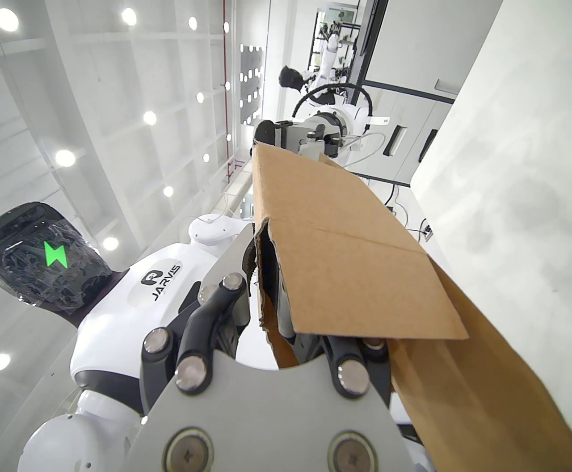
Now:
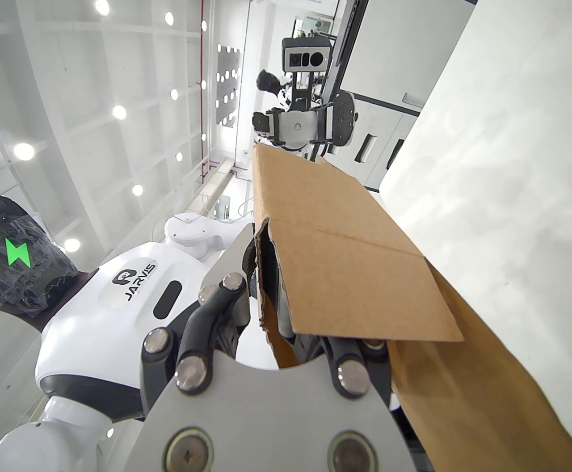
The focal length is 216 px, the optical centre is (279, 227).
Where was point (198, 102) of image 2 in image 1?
[223, 103]
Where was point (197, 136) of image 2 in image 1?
[223, 137]
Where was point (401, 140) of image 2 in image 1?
[434, 130]
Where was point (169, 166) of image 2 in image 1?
[197, 168]
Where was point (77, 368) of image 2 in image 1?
[107, 364]
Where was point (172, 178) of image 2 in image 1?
[200, 179]
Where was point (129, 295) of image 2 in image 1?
[156, 295]
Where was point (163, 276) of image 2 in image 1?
[187, 277]
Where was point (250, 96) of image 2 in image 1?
[273, 94]
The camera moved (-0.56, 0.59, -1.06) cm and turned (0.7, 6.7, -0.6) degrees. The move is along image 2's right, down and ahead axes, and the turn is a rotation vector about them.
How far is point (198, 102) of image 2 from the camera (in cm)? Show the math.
In image 1: (223, 103)
Lens distortion: small
Without the rotation = (223, 103) rotated by (-0.7, -6.7, 0.6) degrees = (197, 101)
Shift in x = 197 - 198 = -1 px, too small to triangulate
Depth by eye ≈ 560.1 cm
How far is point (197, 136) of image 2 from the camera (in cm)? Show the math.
In image 1: (223, 137)
Lens distortion: small
Without the rotation = (223, 137) rotated by (-0.7, -6.7, 0.6) degrees = (196, 136)
Shift in x = 196 - 197 = -1 px, too small to triangulate
Depth by eye ≈ 592.9 cm
